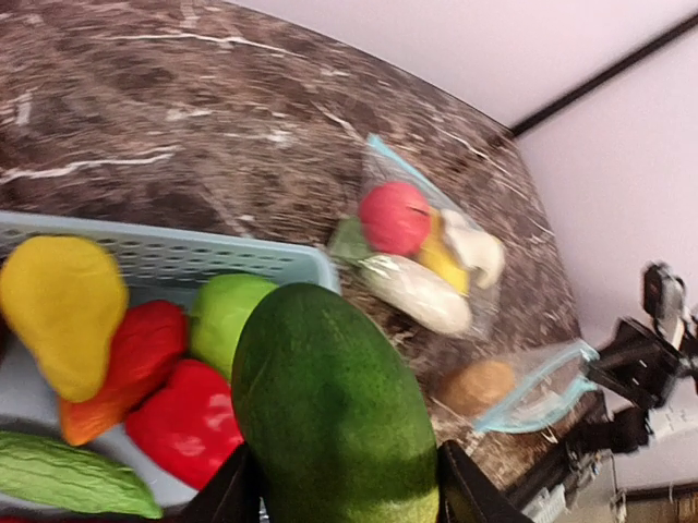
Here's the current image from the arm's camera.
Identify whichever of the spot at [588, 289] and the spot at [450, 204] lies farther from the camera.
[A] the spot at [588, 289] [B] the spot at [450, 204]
A
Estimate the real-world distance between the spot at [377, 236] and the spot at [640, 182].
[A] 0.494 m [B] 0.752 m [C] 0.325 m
B
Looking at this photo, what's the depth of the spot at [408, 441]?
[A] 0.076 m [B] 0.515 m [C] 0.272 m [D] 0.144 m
A
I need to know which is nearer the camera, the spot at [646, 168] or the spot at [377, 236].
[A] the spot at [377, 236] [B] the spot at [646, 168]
A
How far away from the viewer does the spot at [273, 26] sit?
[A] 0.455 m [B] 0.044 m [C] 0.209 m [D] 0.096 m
A
